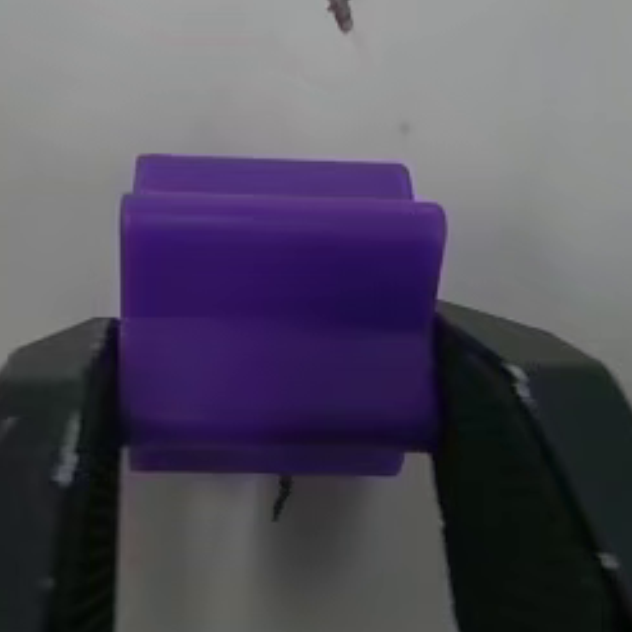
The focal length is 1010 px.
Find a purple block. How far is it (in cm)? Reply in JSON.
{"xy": [282, 316], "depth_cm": 9.0}
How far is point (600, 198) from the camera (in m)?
0.121
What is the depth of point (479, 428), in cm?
8.0
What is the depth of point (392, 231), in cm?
8.8
